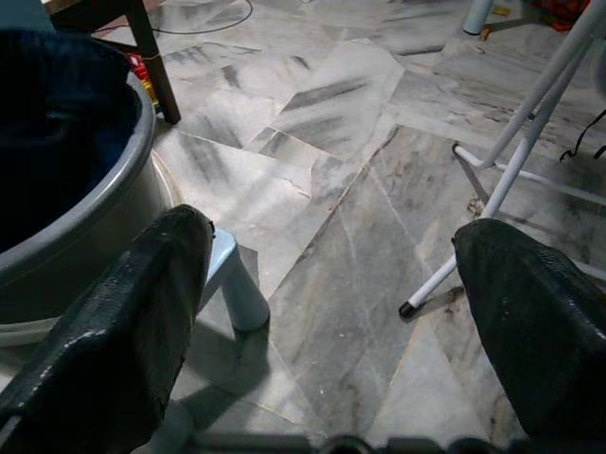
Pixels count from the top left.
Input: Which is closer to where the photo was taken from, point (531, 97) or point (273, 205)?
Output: point (531, 97)
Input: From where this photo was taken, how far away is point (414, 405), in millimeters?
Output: ~727 mm
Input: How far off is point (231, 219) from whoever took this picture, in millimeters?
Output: ~975 mm
